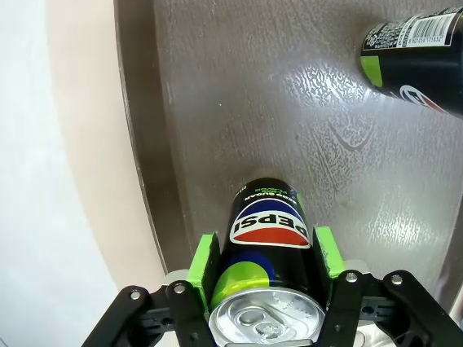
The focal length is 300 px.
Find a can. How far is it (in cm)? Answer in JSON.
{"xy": [265, 304], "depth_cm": 10.3}
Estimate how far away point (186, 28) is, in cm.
18.3
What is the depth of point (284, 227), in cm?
14.2
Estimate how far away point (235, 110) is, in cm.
20.1
